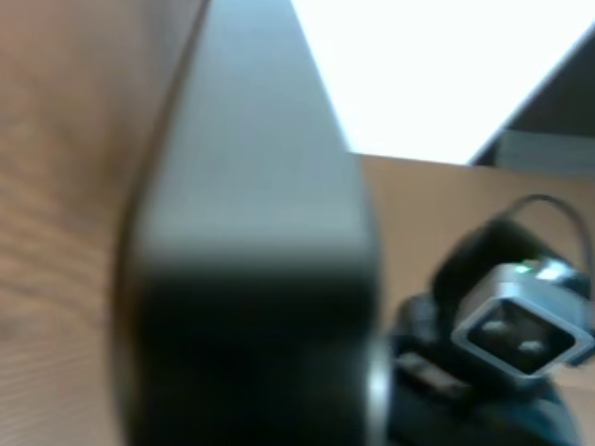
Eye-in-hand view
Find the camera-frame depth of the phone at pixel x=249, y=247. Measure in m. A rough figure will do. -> 0.05 m
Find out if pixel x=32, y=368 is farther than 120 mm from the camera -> yes
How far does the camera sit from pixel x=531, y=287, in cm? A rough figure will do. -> 24 cm
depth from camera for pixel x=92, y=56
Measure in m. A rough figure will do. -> 0.26 m
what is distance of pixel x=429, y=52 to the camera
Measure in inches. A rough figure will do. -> 26 in
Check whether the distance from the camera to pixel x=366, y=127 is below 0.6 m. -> no
